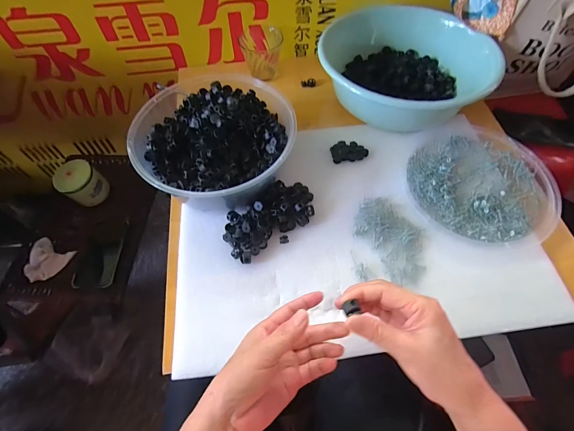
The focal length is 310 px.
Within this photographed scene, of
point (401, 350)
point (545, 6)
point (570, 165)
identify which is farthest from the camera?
point (570, 165)

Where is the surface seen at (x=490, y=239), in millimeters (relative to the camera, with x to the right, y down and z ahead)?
(303, 36, 460)

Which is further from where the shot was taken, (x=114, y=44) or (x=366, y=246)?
(x=114, y=44)

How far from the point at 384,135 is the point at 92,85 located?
0.679 meters

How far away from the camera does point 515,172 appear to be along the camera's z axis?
0.519 meters

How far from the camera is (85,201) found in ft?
2.407

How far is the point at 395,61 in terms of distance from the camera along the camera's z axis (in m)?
0.628

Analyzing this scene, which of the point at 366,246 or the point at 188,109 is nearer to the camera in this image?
the point at 366,246

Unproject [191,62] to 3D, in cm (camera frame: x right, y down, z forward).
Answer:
(-21.6, -34.6, 70.2)

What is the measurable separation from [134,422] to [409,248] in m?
0.904

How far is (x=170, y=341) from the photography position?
0.408m

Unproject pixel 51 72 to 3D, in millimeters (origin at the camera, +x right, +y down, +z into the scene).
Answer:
(-528, -319, 693)

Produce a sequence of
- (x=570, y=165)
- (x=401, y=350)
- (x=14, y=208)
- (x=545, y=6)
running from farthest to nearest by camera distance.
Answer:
(x=14, y=208)
(x=570, y=165)
(x=545, y=6)
(x=401, y=350)

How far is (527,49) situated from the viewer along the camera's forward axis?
22.83 inches

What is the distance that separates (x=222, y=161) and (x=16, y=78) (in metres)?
0.603

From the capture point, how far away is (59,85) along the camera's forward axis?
0.725 meters

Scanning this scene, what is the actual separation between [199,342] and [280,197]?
0.785 feet

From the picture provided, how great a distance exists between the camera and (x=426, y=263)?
45.0 centimetres

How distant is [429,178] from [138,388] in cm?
94.6

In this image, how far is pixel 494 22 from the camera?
0.562 meters

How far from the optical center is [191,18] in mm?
625

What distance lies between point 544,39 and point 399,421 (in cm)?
68.3

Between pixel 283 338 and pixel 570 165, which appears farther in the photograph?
pixel 570 165
